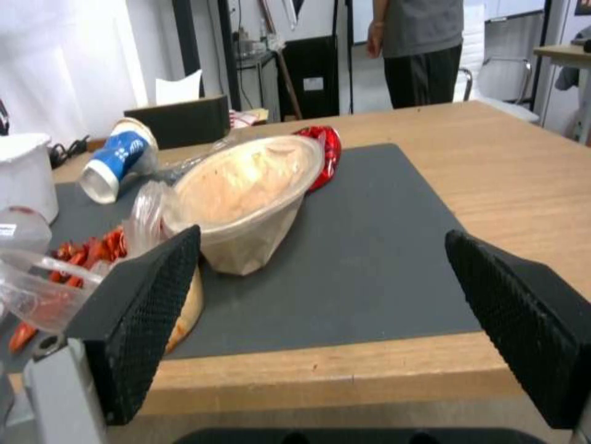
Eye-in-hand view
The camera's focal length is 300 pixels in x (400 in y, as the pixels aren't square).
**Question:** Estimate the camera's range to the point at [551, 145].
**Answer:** ~45.0 cm

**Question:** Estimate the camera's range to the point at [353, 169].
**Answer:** ~47.0 cm

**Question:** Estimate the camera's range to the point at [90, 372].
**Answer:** ~6.4 cm

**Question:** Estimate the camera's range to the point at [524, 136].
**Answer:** ~49.4 cm

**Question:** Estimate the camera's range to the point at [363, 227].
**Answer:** ~33.6 cm

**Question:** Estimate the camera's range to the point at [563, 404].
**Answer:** ~7.1 cm

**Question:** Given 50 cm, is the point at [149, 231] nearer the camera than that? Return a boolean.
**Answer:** True

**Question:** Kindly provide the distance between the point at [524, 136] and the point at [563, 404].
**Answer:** ~54.8 cm

